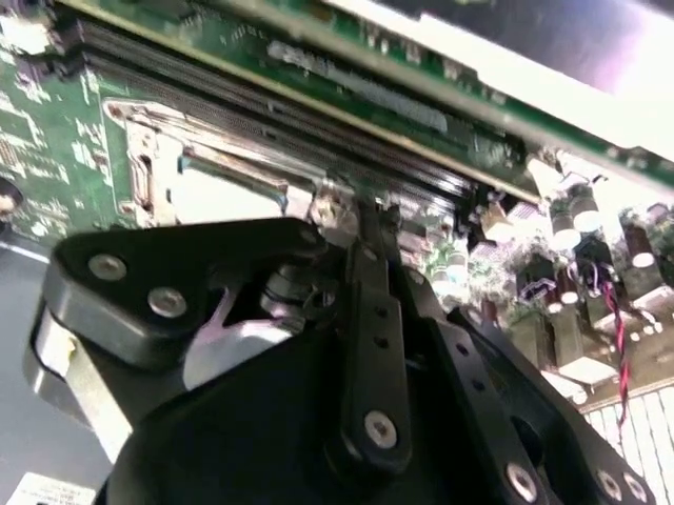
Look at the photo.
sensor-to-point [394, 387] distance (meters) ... 0.07
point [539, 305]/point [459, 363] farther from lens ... point [539, 305]
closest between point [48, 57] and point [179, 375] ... point [179, 375]
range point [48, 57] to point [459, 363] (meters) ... 0.14
